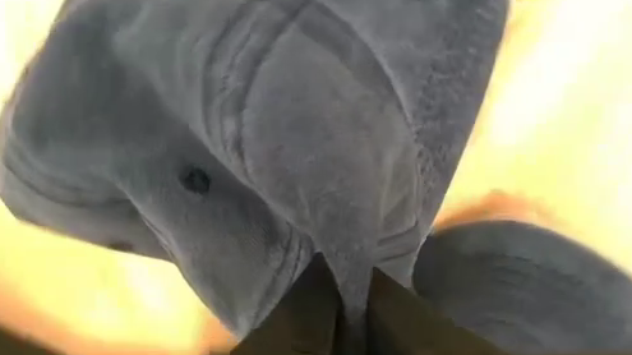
<question>If I'm looking through this camera, how far away is pixel (141, 324), in inches? A rough figure will do. Reply in plain English.</question>
<answer>Approximately 8 inches.</answer>
<question>If I'm looking through this camera, how far away is pixel (295, 316), in inches? A rough figure will do. Reply in plain English.</question>
<answer>Approximately 3 inches.</answer>
<question>If I'm looking through this camera, how far away is pixel (60, 199), in inches? A rough figure will do. Reply in plain English.</question>
<answer>Approximately 6 inches.</answer>
